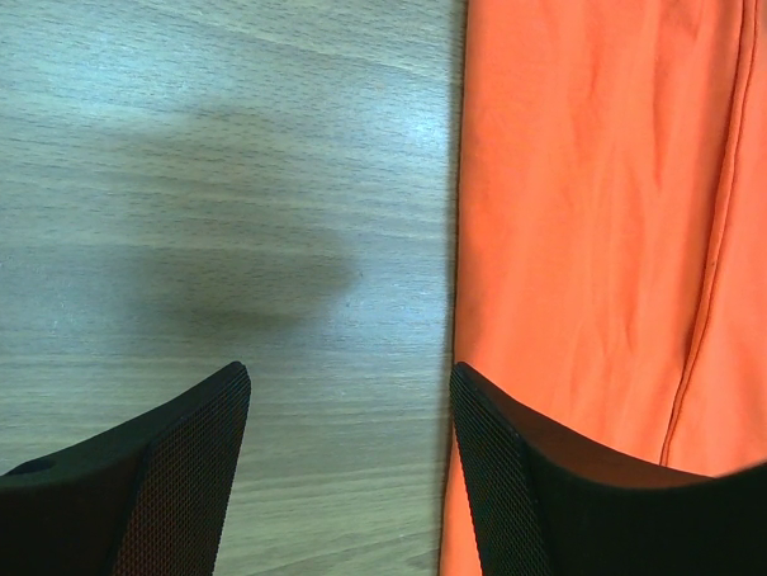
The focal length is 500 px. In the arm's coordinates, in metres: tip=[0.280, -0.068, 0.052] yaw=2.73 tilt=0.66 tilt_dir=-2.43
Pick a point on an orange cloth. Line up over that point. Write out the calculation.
Orange cloth: pixel (612, 278)
Going straight down, the gripper lands at: (315, 321)
Error right in the image ≈ 0.138 m
Error up in the image ≈ 0.006 m
Image right, in the arm's axes = (cos(yaw), sin(yaw)) = (cos(2.73), sin(2.73)) = (-0.916, 0.400)
Image up, in the arm's axes = (-sin(yaw), cos(yaw)) = (-0.400, -0.916)
Move = error right × image right + error up × image up = 0.138 × (-0.916, 0.400) + 0.006 × (-0.400, -0.916) = (-0.129, 0.050) m
Target = tip + move = (0.280, -0.068) + (-0.129, 0.050) = (0.151, -0.018) m
Distance to move = √((-0.129)² + 0.050²) = 0.138 m
Already lined up (within 0.02 m)? 0.138 ≥ 0.02, so no
